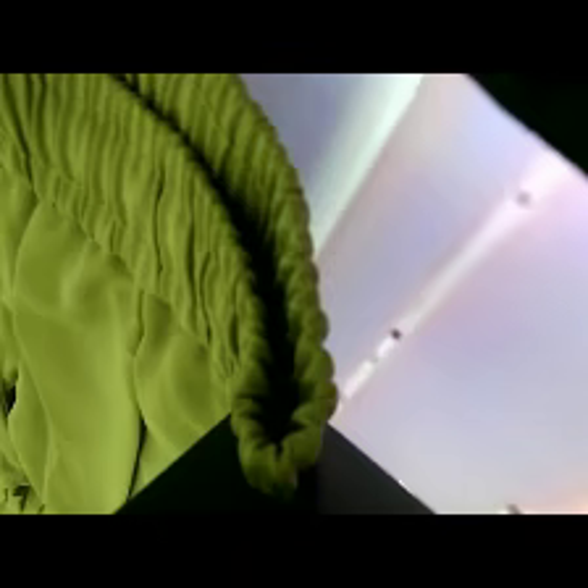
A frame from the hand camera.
Give me the range from the camera to pixel (213, 455).
Answer: 13 cm
I'm wondering how far pixel (213, 479) is from pixel (213, 455).
Answer: 1 cm
What's the camera's distance to pixel (216, 468)?
Answer: 12 cm
How far back from the lens is pixel (213, 479)?
Answer: 11 cm
